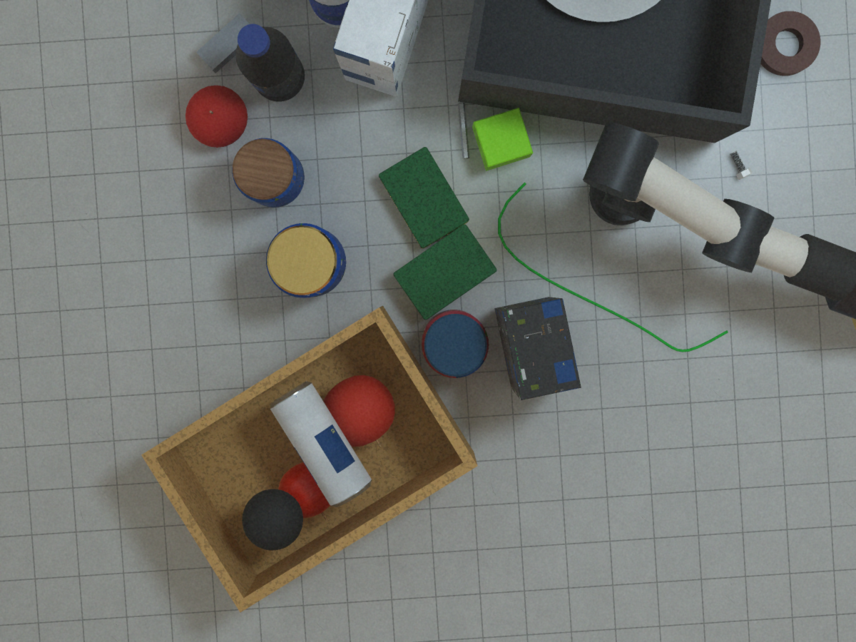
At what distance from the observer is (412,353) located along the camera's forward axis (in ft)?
5.123

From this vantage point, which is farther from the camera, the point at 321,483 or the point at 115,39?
the point at 115,39

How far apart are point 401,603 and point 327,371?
11.16 inches

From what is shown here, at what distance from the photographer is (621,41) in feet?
5.087

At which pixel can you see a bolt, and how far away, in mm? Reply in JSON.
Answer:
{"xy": [740, 166], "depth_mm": 1547}

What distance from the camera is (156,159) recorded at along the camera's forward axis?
1.557 m

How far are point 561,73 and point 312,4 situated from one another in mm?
296

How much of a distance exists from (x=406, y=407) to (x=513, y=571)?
228mm

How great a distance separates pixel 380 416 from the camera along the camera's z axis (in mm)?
1489

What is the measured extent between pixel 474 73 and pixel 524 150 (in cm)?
14.8

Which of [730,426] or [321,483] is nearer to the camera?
[321,483]

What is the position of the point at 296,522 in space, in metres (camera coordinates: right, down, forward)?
(-0.143, 0.218, 1.463)

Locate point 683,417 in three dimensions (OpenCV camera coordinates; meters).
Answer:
(0.296, 0.112, 1.566)

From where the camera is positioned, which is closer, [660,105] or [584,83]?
[660,105]

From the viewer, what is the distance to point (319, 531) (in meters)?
1.566

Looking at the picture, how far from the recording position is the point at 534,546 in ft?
5.150

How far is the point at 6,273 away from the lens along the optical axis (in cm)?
156.1

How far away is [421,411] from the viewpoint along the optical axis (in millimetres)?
1562

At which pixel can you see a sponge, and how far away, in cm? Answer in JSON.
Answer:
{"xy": [424, 197], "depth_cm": 153.1}
